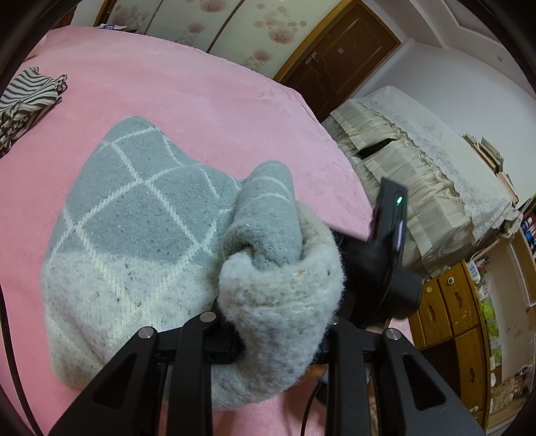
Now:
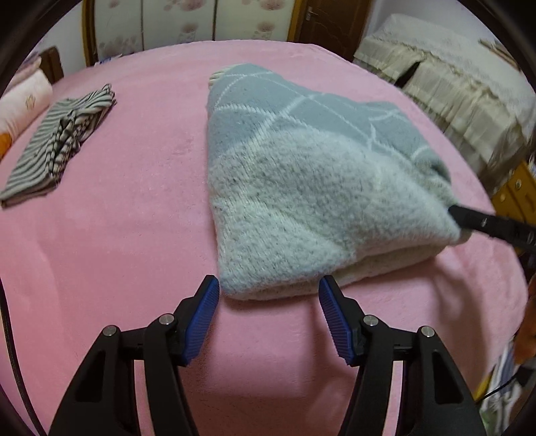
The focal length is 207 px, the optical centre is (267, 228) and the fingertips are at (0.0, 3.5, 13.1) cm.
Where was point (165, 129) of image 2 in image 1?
[66, 174]
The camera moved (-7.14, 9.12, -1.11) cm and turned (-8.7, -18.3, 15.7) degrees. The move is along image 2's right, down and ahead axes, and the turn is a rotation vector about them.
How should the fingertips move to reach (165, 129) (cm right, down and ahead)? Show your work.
In image 1: (66, 174)
Lens distortion: too large to triangulate
Depth by eye ~ 22.6 cm
Right of the camera ~ -13.5 cm
Down from the camera ~ -13.0 cm
Offset = (right, down, depth) - fingertips = (-13.5, -13.0, 22.6) - (0.0, 3.5, 13.1) = (-13.5, -16.5, 9.5) cm
Between the fingers? no
